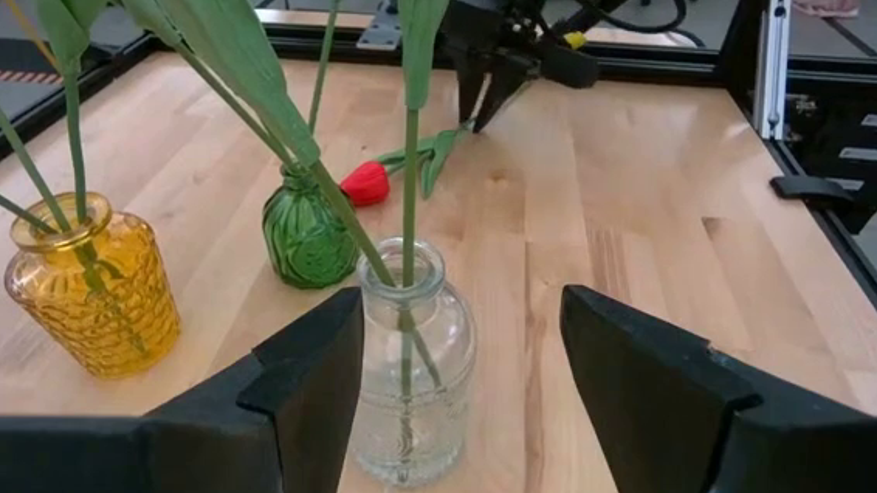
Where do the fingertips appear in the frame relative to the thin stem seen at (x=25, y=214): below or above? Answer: below
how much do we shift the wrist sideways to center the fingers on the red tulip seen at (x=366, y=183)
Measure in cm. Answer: left by 4.9
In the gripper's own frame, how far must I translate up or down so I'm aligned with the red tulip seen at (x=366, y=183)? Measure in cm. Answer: down by 5.1
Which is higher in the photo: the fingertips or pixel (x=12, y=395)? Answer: the fingertips
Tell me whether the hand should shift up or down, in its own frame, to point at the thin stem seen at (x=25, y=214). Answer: down
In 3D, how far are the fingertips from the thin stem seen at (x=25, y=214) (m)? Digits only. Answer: 0.243
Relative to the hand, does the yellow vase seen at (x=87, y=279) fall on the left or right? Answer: left
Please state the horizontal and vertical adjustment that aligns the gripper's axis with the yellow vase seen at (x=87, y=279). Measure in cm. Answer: left by 17.9 / down by 5.8
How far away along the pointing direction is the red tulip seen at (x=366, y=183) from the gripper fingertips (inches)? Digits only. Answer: 12.0
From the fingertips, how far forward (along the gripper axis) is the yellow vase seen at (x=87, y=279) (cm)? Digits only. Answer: 13.6
